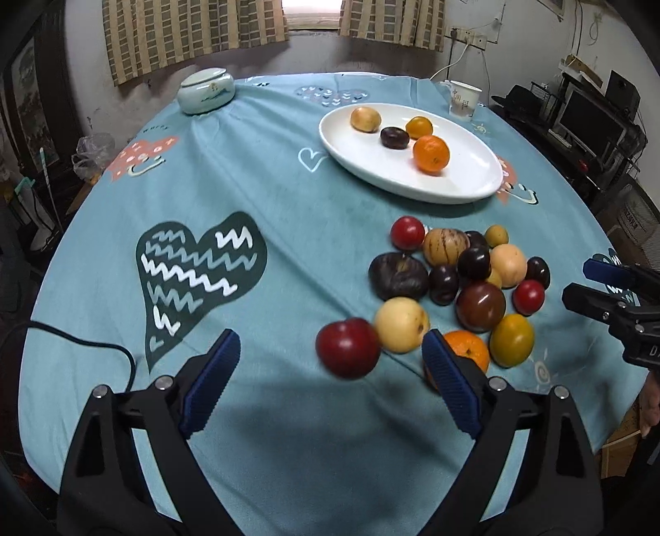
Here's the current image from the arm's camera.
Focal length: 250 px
Input: Distance of the dark red fruit located at column 348, row 349 relative to the paper cup located at column 464, row 98? Round it.
Output: about 21 inches
Input: What's the range from the camera to the lidded ceramic jar? Round it.
Output: about 16 inches
Input: how far apart the lidded ceramic jar located at column 206, row 90 and the white oval plate located at column 466, row 181
Round it.
Output: about 20 inches
Input: For my depth test, please say which of the dark red fruit and the white oval plate is the farther object.
Output: the white oval plate
Input: Give me the depth of the paper cup. Round it.
Output: about 16 inches
